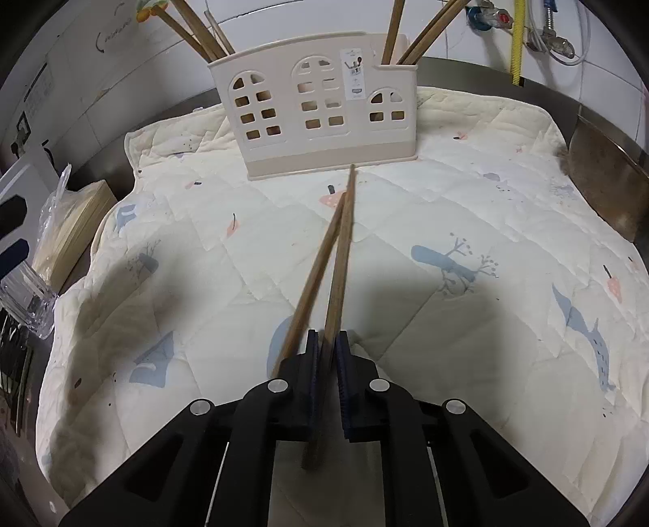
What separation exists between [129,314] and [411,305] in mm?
217

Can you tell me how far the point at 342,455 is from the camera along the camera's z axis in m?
0.091

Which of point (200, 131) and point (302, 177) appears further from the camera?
point (200, 131)

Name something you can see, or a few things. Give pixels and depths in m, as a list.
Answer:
- quilted cloth [467, 211]: 0.176 m
- utensil holder [314, 118]: 0.201 m

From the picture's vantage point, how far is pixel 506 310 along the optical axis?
118 mm

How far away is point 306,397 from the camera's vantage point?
0.072 metres

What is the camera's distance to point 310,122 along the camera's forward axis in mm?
205

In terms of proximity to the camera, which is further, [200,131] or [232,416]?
[200,131]

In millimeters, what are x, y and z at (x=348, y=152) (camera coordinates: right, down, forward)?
(25, -124, 230)

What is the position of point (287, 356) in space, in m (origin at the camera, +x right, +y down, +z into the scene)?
(-0.019, 0.042, 0.126)

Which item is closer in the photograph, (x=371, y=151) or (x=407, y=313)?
(x=407, y=313)

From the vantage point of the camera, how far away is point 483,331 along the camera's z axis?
0.115 meters

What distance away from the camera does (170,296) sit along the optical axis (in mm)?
169

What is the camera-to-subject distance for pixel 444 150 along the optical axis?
247 millimetres

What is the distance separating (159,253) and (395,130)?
263 millimetres

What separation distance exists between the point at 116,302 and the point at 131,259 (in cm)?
5.7

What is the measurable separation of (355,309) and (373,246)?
5.1cm

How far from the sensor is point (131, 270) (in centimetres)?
19.8
